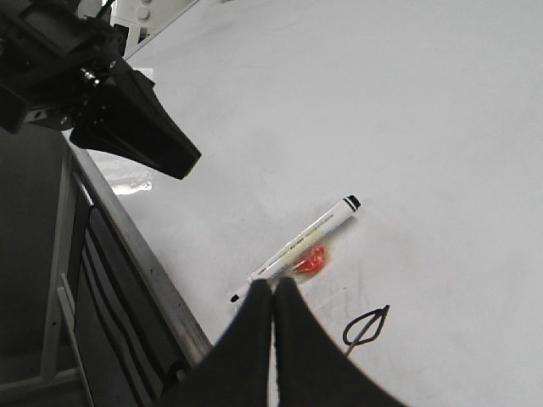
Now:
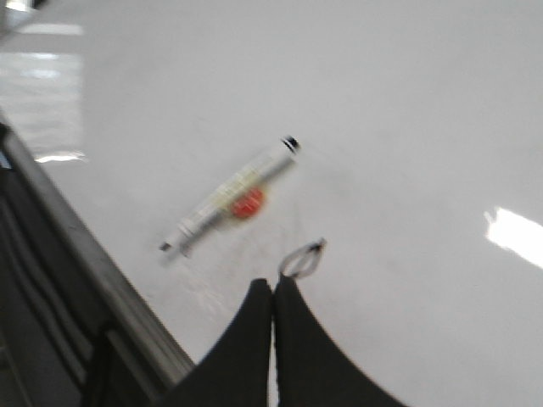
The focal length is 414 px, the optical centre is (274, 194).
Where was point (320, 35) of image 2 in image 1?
[383, 94]
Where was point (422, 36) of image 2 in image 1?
[487, 98]
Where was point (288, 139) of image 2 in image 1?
[349, 197]
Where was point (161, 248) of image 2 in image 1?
[231, 298]
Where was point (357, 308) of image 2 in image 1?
[419, 376]
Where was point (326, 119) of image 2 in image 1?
[388, 179]
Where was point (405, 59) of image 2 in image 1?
[469, 121]
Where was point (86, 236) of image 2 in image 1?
[163, 280]
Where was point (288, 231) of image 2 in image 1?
[349, 289]
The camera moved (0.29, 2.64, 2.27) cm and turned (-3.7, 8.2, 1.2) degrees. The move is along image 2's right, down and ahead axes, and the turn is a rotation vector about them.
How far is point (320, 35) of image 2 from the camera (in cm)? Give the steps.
In image 1: (383, 94)
Lens distortion: small
Without the rotation = (383, 94) rotated by (3.7, -8.2, -1.2) degrees = (321, 67)
Parallax in y = 67 - 35 = 32 px
Pixels from centre = 67 - 194 = -127 px
Depth = (focal length · move down - pixels from centre · move ahead) / parallax = (414 · 2.64 - (-127) · 2.27) / 32 = (1092.96 - (-288.29)) / 32 = 1381.25 / 32 = 43.2 cm
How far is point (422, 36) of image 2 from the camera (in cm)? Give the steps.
In image 1: (487, 98)
Lens distortion: small
Without the rotation = (487, 98) rotated by (3.7, -8.2, -1.2) degrees = (417, 72)
Parallax in y = 72 - 36 = 36 px
Pixels from centre = 72 - 194 = -122 px
Depth = (focal length · move down - pixels from centre · move ahead) / parallax = (414 · 2.64 - (-122) · 2.27) / 36 = (1092.96 - (-276.94)) / 36 = 1369.9 / 36 = 38.1 cm
